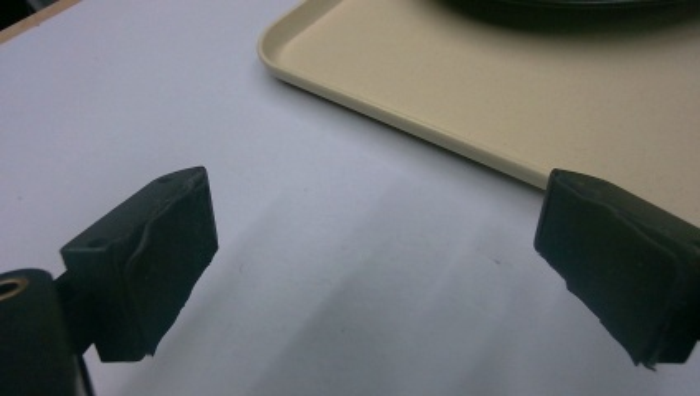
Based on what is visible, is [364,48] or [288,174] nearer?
[288,174]

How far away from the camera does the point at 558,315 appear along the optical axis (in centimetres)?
11.0

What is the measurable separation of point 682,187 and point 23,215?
0.279 metres

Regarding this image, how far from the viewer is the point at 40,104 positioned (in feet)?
0.749

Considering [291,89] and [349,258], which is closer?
[349,258]

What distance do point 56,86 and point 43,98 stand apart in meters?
0.012

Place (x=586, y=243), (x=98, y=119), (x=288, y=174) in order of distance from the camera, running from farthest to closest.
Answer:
(x=98, y=119) > (x=288, y=174) > (x=586, y=243)

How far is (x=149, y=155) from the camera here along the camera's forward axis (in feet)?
0.598

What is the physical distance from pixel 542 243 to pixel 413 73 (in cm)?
12.6

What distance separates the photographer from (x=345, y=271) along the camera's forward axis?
0.129 m

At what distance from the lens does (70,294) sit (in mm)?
61

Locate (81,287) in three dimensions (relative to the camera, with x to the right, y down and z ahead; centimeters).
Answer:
(-4.6, 1.5, 6.1)

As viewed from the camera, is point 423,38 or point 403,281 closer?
point 403,281

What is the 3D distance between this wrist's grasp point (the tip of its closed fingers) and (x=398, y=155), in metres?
0.055

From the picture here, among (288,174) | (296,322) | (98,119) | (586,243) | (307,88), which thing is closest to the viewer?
(586,243)

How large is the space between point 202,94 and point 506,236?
7.06 inches

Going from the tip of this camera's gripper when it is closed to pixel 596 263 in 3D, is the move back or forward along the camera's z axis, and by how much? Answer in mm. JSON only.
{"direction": "back", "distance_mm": 33}

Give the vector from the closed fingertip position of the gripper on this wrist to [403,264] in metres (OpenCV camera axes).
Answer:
(0.014, 0.028, 0.020)

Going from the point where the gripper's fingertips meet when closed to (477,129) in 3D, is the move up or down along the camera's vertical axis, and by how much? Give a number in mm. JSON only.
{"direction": "up", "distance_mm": 26}

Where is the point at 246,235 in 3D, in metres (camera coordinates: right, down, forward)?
(-0.042, 0.015, 0.145)

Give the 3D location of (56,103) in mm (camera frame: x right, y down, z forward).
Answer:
(-187, -61, 226)

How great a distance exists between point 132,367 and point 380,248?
93 mm

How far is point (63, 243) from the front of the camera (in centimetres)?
15.3

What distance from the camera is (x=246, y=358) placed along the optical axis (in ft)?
0.379

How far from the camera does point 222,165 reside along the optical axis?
0.559 feet

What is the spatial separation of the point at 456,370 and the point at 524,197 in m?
0.070

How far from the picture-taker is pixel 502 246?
12.6cm
